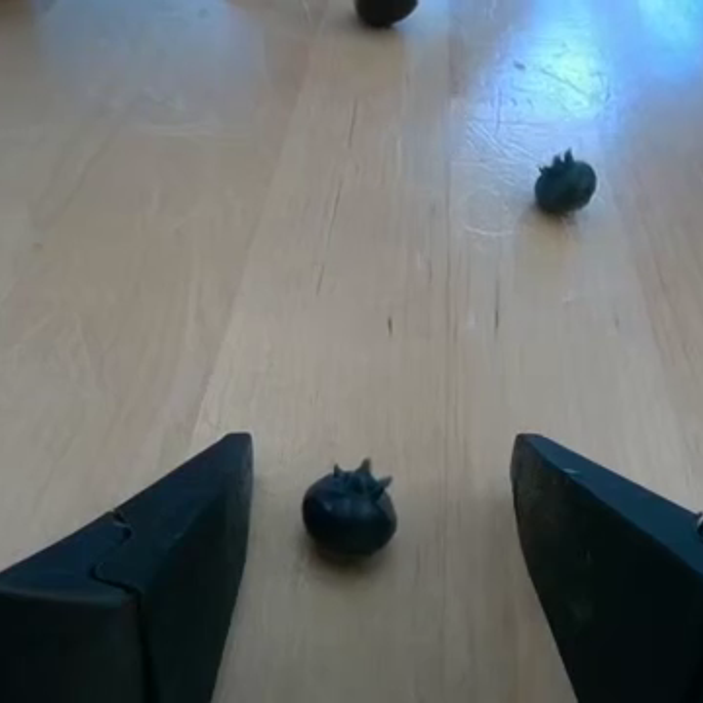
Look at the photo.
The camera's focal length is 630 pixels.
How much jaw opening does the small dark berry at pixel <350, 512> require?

The small dark berry at pixel <350, 512> has a width of 1.5 centimeters.

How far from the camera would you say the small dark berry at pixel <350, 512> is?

The distance between the camera and the small dark berry at pixel <350, 512> comes out to 10.0 centimeters.

